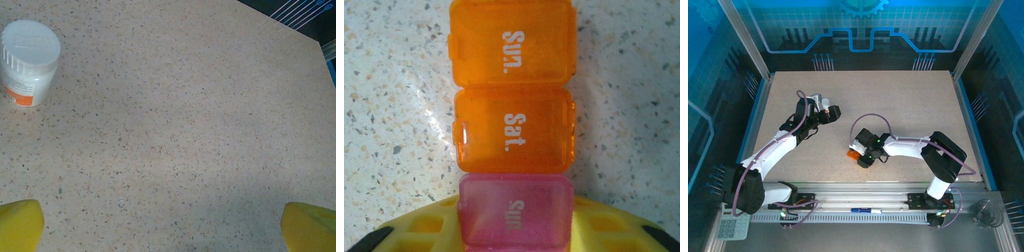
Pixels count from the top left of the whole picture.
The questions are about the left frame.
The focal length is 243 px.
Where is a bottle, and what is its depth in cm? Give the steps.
Location: (29, 61)
Endpoints: (0, 62), (57, 64)
Apparent size = sqrt((57 - 0)**2 + (64 - 62)**2) = 57 px
Physical size ~ 4.3 cm
Distance from the camera = focal length * physical size / apparent size = 243 * 4.3 / 57 = 18.3 cm
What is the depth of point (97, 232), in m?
0.238
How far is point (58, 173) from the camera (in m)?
0.238
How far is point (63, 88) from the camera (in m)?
0.269
